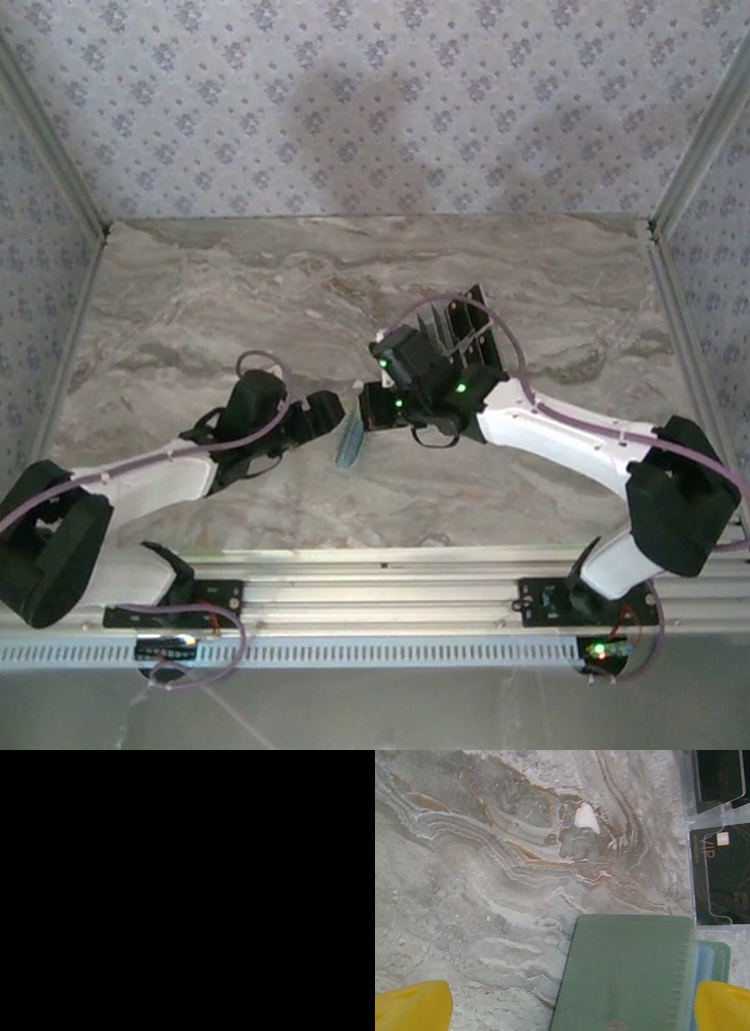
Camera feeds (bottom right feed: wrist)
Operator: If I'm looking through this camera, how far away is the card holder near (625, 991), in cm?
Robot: 14 centimetres, roughly.
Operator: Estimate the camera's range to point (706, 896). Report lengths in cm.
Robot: I'd say 25 centimetres.
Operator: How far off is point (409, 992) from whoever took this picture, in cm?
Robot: Approximately 8 centimetres.
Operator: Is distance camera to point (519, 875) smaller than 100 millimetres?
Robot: No
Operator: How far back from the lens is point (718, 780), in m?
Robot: Point (718, 780) sits about 0.24 metres away.
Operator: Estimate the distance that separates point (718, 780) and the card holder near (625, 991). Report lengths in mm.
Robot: My estimate is 198 millimetres.
